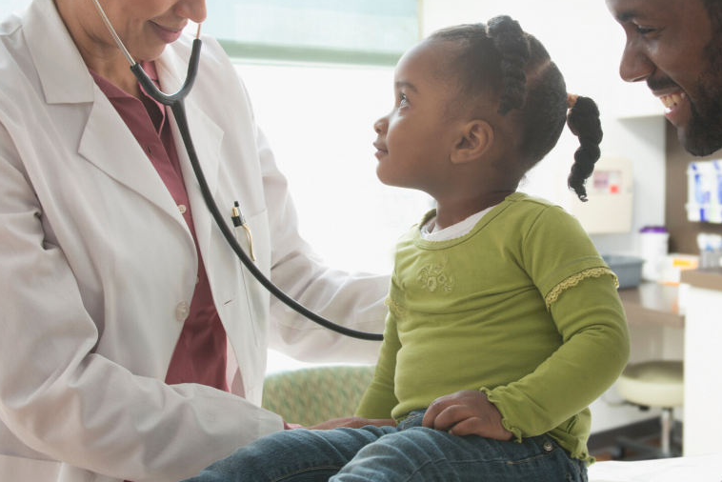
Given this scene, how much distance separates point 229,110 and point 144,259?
0.41m

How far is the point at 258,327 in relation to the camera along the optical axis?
4.38 feet

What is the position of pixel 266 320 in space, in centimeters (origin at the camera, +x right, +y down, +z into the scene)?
(-17, 15, 136)

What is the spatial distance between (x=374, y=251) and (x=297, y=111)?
23.3 inches

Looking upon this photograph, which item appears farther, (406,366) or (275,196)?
(275,196)

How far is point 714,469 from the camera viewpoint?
137 cm

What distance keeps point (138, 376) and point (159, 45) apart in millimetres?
556

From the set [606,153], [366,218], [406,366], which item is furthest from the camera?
[606,153]

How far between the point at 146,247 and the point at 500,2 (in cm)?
240

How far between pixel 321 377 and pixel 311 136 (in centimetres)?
114

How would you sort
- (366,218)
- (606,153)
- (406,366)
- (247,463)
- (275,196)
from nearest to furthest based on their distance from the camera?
(247,463), (406,366), (275,196), (366,218), (606,153)

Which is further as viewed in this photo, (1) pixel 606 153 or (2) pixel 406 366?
(1) pixel 606 153

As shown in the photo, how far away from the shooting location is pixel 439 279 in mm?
1051

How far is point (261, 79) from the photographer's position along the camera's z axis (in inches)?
101

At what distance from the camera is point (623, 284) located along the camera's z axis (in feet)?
10.7

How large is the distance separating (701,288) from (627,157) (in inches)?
39.7

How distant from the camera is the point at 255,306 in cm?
133

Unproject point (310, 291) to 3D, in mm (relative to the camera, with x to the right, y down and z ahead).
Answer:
(-99, 100, 1464)

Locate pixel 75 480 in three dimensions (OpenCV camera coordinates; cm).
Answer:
(-40, 34, 105)

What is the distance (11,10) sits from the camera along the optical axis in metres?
2.14

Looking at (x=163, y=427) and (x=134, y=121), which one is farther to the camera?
(x=134, y=121)

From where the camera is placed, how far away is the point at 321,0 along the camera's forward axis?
2.63 m

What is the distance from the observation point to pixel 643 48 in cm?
96
